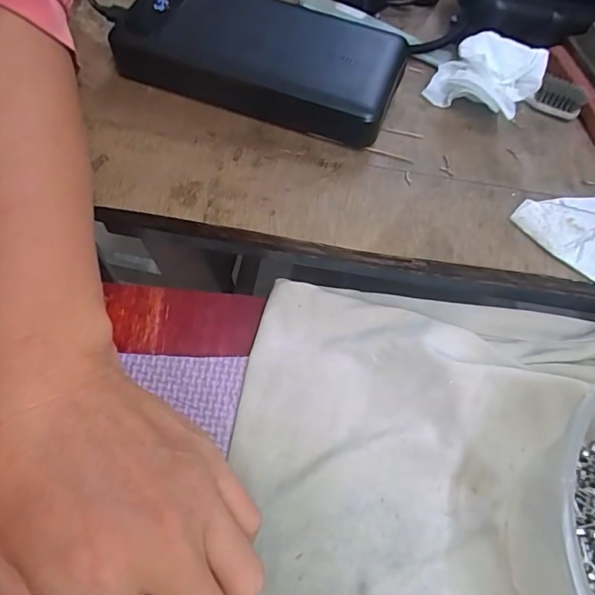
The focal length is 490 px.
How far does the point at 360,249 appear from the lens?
0.242 m

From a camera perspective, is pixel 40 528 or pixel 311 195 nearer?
pixel 40 528

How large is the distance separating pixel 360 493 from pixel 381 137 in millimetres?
189

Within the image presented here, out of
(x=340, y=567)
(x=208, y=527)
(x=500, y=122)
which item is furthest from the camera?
(x=500, y=122)

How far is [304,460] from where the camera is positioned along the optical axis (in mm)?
218

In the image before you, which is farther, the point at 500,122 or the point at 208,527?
the point at 500,122

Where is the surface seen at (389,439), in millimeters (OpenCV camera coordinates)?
(42, 64, 221)

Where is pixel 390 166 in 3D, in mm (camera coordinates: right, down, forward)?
(51, -72, 266)

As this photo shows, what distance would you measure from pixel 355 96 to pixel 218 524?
208 millimetres

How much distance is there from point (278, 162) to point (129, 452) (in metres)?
0.167

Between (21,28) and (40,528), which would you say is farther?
(21,28)

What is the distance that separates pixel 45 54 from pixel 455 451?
0.838ft

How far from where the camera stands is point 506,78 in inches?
10.84

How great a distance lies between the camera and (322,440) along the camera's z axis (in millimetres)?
222

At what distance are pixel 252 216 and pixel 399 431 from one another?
12.6 centimetres

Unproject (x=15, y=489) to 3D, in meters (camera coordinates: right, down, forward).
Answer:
(-0.083, 0.057, 0.147)

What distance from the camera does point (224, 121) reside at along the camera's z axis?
27.3 cm

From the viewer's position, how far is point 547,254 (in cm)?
24.4

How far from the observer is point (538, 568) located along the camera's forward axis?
0.692 feet

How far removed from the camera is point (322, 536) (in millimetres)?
207

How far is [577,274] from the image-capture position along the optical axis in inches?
9.45

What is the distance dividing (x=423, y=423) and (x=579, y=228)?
5.03 inches

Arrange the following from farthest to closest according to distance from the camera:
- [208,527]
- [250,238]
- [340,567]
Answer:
[250,238], [340,567], [208,527]
